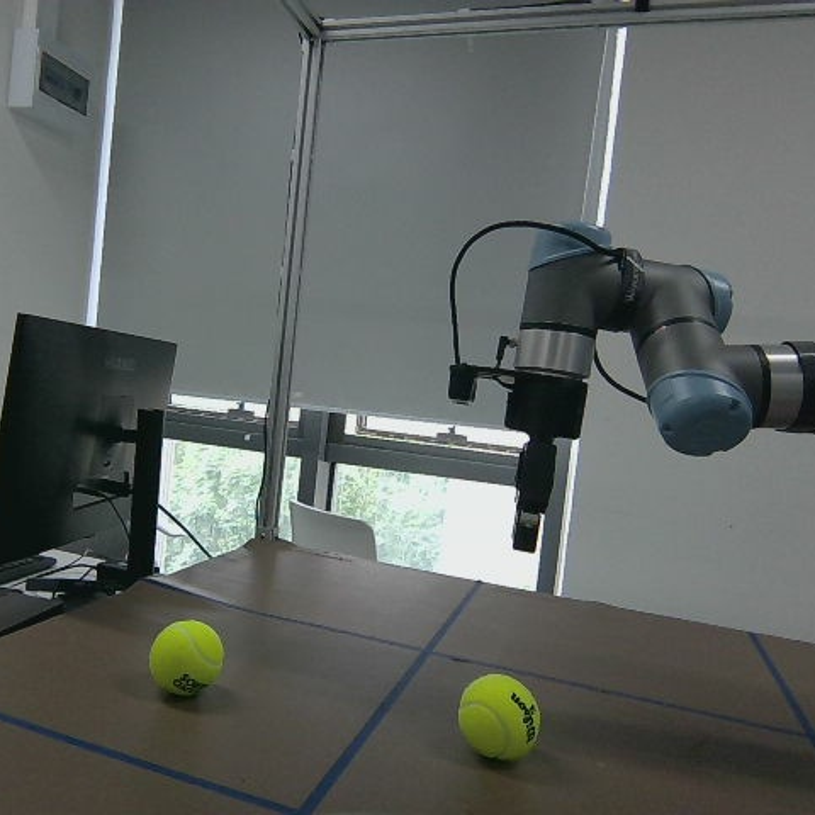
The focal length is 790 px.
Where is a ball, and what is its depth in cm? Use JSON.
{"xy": [498, 708], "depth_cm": 65.7}
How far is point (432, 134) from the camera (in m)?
2.541
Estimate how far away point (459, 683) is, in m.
0.838
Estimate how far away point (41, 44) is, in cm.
248.9
